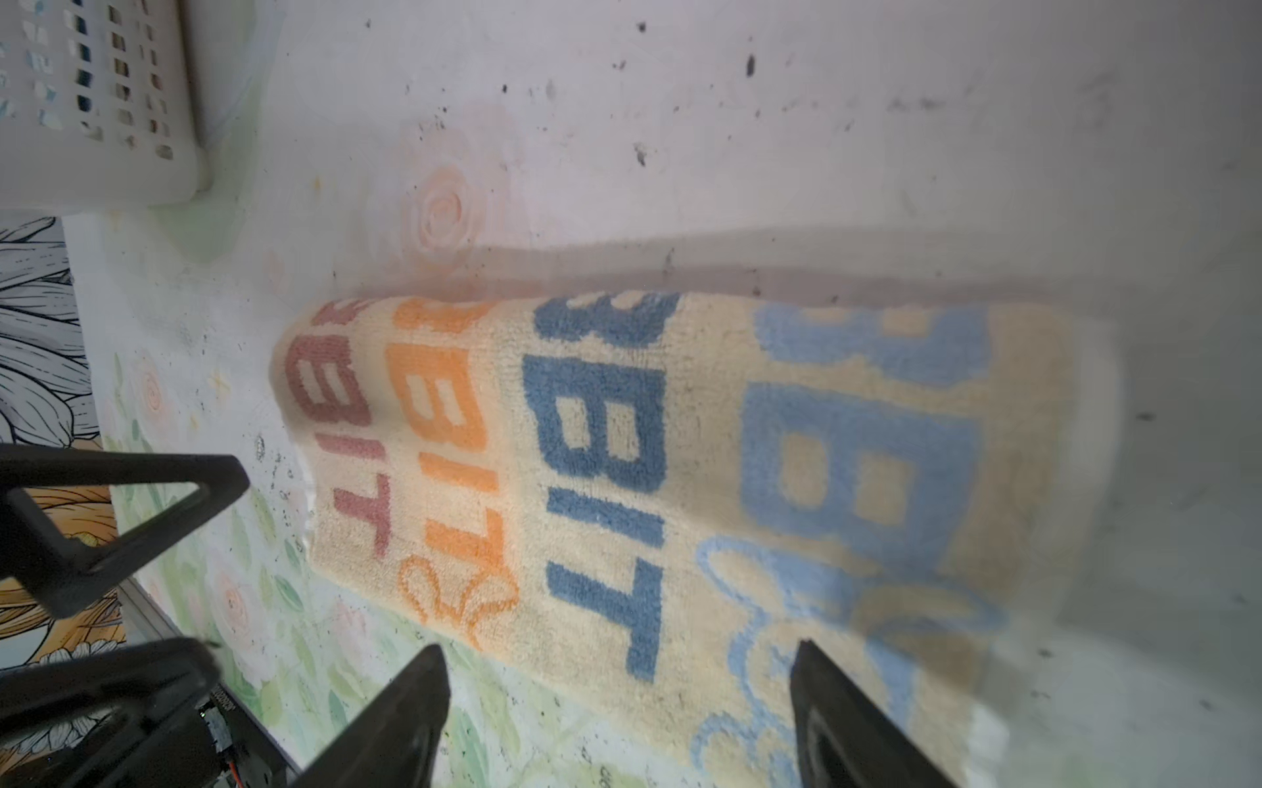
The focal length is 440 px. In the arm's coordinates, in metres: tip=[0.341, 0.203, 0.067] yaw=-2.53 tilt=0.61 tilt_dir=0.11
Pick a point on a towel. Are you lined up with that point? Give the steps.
Towel: pixel (637, 488)
Spot straight below the gripper: (680, 586)
Gap right in the image ≈ -0.011 m
Gap up in the image ≈ 0.026 m
Image right, in the arm's axes = (cos(yaw), sin(yaw)) = (cos(-2.53), sin(-2.53)) = (-0.819, -0.574)
Image up, in the arm's axes = (-sin(yaw), cos(yaw)) = (0.574, -0.819)
Move = gap right × image right + gap up × image up = -0.011 × (-0.819, -0.574) + 0.026 × (0.574, -0.819) = (0.024, -0.015) m
Goal = tip + move = (0.341, 0.203) + (0.024, -0.015) = (0.365, 0.188) m
Distance to move = √(0.024² + (-0.015)²) = 0.028 m
Lined up (within 0.02 m)? 0.028 ≥ 0.02, so no
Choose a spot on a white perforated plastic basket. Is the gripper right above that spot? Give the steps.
White perforated plastic basket: pixel (98, 146)
Spot straight below the gripper: (680, 586)
Gap right in the image ≈ -0.289 m
Gap up in the image ≈ 0.149 m
Image right, in the arm's axes = (cos(yaw), sin(yaw)) = (cos(-2.53), sin(-2.53)) = (-0.819, -0.574)
Image up, in the arm's axes = (-sin(yaw), cos(yaw)) = (0.574, -0.819)
Move = gap right × image right + gap up × image up = -0.289 × (-0.819, -0.574) + 0.149 × (0.574, -0.819) = (0.322, 0.044) m
Goal = tip + move = (0.341, 0.203) + (0.322, 0.044) = (0.663, 0.247) m
Distance to move = √(0.322² + 0.044²) = 0.325 m
Lined up (within 0.02 m)? 0.325 ≥ 0.02, so no
